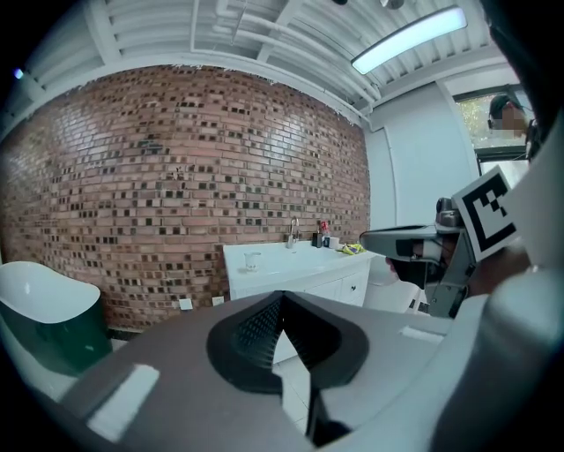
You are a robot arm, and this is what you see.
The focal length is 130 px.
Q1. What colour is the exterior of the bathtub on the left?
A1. The exterior of the bathtub is dark green.

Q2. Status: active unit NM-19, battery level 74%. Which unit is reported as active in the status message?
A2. The active unit is NM-19.

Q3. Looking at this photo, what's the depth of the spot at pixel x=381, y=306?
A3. Approx. 104.5 cm

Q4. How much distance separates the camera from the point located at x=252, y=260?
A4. Approx. 54.7 cm

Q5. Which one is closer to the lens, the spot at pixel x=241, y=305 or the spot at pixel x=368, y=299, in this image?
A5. The spot at pixel x=241, y=305

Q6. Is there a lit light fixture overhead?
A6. Yes, a lit light fixture is visible overhead.

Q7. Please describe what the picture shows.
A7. The picture shows a fisheye view of a bathroom-like room with a brick wall, a white sink cabinet, a freestanding bathtub and gripper hardware in the foreground.

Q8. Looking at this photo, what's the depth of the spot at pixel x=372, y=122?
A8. Approx. 154.7 cm

